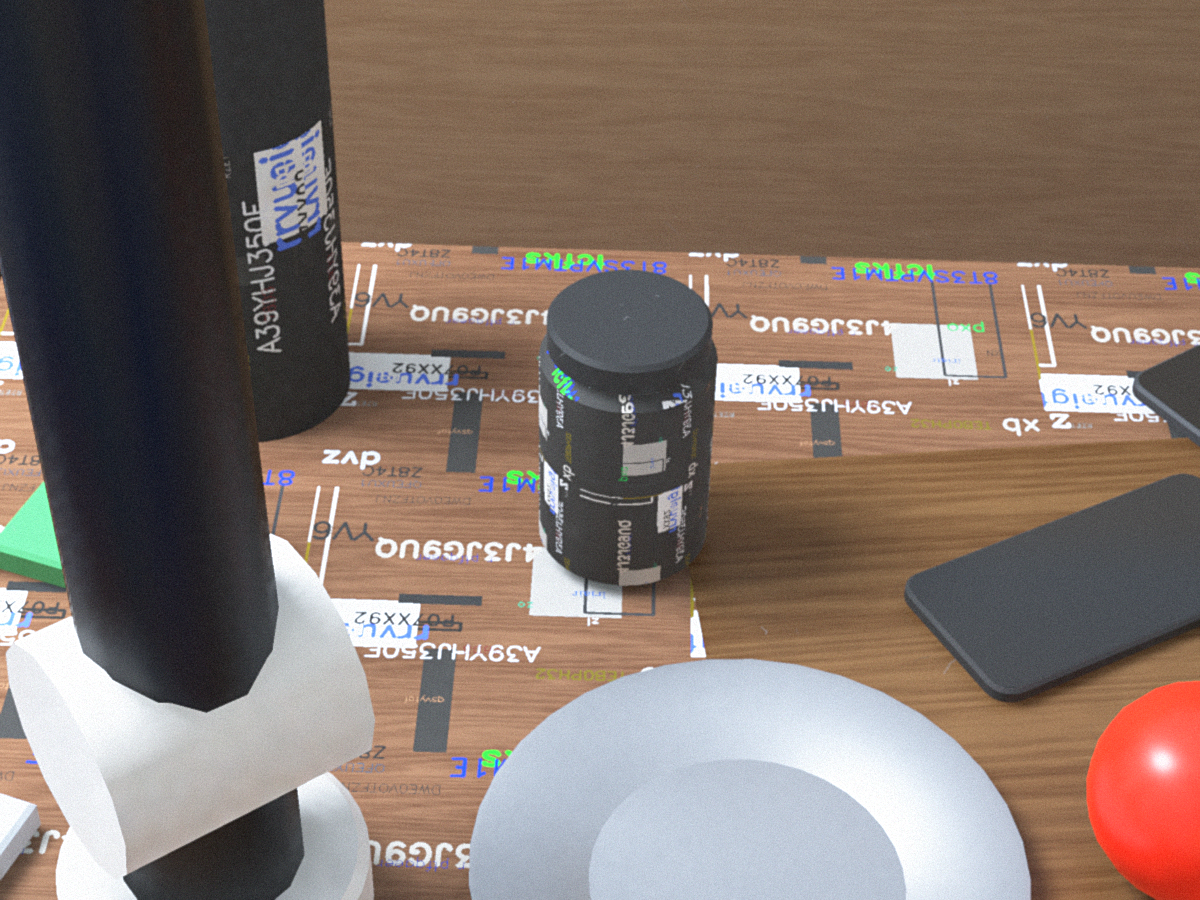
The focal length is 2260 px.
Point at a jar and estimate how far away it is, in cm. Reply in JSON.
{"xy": [626, 426], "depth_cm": 89.4}
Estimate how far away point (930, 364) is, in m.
1.078
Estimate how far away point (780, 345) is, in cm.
108.7
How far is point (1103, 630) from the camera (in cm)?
93.4
